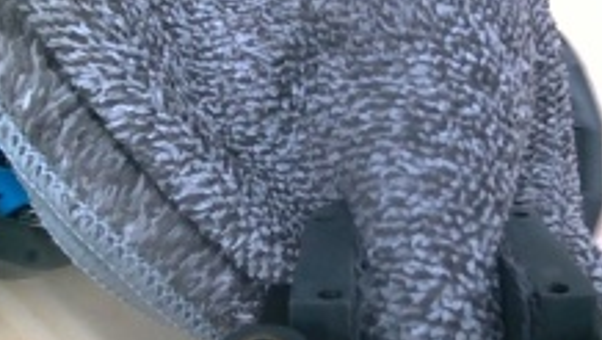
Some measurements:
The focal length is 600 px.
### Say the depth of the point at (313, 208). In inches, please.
around 3.6 in

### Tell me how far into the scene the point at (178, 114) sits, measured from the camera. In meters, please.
around 0.091 m

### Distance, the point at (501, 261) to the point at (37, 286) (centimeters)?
around 11.8 cm

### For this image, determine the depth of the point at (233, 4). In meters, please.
around 0.106 m

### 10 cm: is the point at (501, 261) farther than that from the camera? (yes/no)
no

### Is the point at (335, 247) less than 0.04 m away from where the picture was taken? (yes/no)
no

